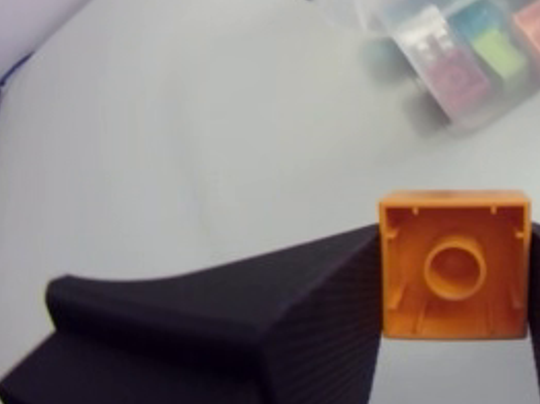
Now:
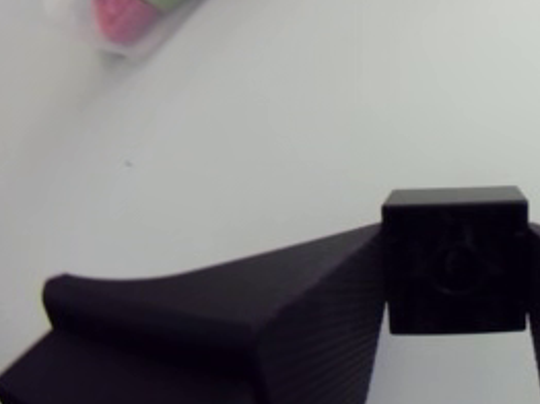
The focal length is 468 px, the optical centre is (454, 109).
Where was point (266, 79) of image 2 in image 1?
out of view
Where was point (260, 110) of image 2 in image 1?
out of view
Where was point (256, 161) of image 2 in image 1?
out of view
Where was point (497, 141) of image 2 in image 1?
out of view
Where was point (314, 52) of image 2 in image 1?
out of view
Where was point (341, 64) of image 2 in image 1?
out of view
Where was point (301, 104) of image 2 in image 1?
out of view
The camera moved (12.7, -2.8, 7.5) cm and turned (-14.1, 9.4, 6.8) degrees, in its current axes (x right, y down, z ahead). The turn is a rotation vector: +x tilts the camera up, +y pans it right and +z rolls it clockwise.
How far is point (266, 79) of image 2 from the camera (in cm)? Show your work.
Same point in image 1: out of view, so can't triangulate
Depth by eye ≈ 21.1 cm
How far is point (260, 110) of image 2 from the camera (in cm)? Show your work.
Same point in image 1: out of view, so can't triangulate
Depth by eye ≈ 20.8 cm
